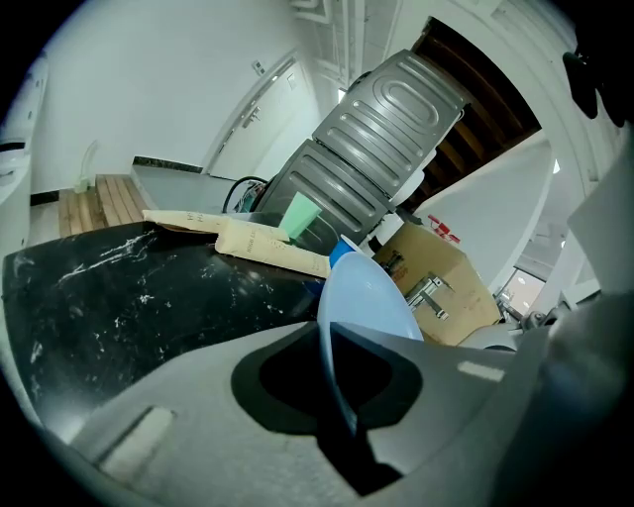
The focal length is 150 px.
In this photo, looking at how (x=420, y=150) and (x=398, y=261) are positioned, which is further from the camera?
(x=420, y=150)

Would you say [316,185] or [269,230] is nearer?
[269,230]

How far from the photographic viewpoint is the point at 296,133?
2.53 m

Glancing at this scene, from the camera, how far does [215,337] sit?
8.4 cm

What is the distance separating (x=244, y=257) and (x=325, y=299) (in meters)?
0.12

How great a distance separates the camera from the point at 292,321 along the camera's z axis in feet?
0.48

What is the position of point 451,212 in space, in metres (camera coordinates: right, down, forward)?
(1.431, -0.400, 1.293)

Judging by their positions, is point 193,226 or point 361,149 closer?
point 193,226

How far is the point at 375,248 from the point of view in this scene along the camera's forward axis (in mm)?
1241

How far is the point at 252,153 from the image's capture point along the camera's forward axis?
2062mm

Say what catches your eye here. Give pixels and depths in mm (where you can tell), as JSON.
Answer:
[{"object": "plate", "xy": [369, 292], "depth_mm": 178}, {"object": "cardboard box", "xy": [440, 266], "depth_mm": 435}, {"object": "black marble counter", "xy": [108, 288]}]

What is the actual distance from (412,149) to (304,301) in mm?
756

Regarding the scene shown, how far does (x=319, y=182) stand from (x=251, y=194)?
2.947 ft

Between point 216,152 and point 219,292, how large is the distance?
2.27m

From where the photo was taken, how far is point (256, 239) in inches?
7.08

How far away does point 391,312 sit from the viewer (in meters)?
0.18

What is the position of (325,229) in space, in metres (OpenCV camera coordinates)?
(0.028, -0.092, 0.685)

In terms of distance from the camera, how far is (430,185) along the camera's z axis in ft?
5.38
